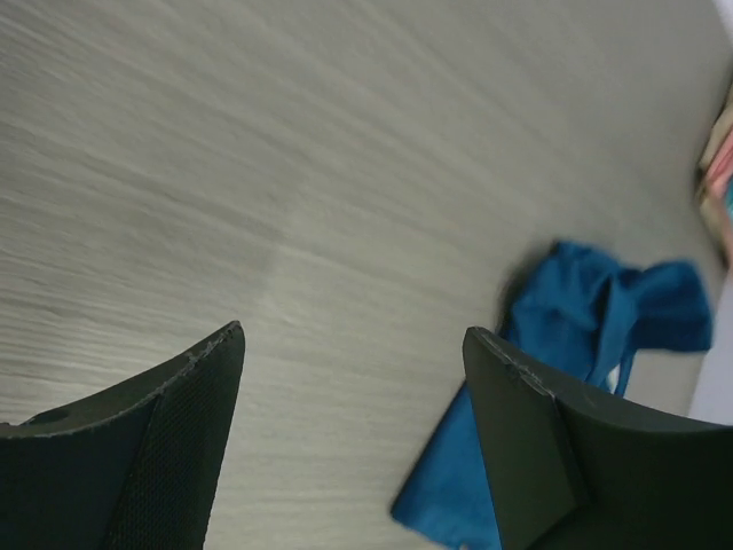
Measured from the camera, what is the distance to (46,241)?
19.2 centimetres

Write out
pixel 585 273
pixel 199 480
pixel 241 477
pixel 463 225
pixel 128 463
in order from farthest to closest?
1. pixel 585 273
2. pixel 463 225
3. pixel 241 477
4. pixel 199 480
5. pixel 128 463

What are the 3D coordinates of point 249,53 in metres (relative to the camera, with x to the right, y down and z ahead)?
(-0.062, -0.116, 0.232)

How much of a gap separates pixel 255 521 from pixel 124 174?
212 millimetres

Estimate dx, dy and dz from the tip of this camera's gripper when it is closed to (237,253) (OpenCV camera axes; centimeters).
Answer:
(-6.7, -3.1, 9.3)

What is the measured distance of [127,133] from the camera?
20.5cm

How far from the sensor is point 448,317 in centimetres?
34.6

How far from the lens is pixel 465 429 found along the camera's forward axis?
0.36m

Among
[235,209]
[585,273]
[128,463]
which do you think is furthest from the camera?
[585,273]

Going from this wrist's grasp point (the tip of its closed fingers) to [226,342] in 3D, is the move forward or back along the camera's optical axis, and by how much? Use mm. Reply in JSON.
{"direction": "back", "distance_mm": 22}

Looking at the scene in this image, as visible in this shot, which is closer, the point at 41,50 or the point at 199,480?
the point at 199,480

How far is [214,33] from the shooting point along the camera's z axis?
22.1cm

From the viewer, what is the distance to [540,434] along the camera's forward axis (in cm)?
8.9

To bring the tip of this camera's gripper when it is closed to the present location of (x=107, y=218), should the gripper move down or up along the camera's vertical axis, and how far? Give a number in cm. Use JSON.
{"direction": "up", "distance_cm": 4.5}

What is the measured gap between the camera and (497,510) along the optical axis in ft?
0.38

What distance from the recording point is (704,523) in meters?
0.05

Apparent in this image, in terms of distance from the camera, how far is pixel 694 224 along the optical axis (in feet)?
2.00

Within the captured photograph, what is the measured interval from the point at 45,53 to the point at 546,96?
354 millimetres

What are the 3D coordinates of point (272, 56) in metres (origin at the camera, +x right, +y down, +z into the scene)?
(-0.051, -0.118, 0.239)

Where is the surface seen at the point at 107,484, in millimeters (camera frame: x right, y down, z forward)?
(-39, 31, 67)

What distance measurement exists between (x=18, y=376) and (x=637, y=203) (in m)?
0.57

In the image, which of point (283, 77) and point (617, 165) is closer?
point (283, 77)

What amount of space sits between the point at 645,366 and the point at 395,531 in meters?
0.42

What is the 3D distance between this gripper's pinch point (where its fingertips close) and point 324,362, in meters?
0.14

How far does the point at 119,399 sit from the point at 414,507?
0.982 ft

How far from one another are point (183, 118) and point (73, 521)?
0.649 feet

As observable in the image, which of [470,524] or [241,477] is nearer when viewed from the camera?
[241,477]
